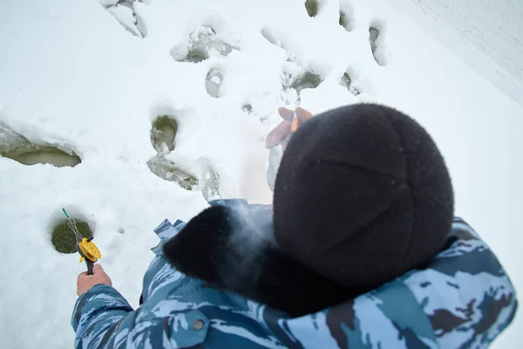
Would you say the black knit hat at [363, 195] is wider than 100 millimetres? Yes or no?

yes

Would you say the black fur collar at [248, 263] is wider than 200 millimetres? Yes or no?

no

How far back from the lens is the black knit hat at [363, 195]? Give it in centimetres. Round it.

64 centimetres

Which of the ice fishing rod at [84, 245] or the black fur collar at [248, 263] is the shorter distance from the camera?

the black fur collar

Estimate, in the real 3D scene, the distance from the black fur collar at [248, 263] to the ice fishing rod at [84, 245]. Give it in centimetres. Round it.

58 centimetres

